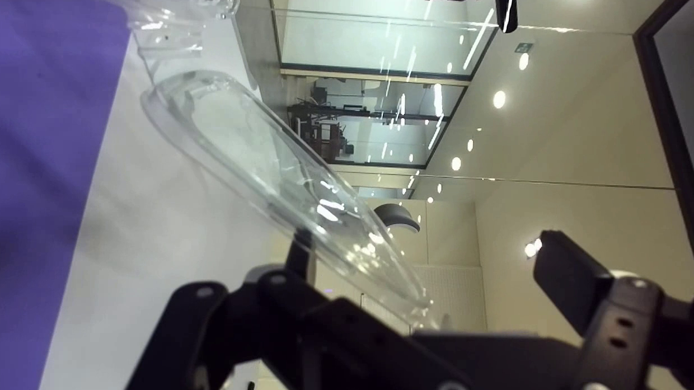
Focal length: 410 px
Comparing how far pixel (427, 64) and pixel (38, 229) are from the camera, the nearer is pixel (38, 229).
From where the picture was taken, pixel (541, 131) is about 3.68 metres away.
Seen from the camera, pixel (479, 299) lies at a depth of 4.62 metres.
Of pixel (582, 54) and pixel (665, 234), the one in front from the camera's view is pixel (665, 234).
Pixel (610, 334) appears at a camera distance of 0.09 metres.
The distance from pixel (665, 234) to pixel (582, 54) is 1.56 metres.
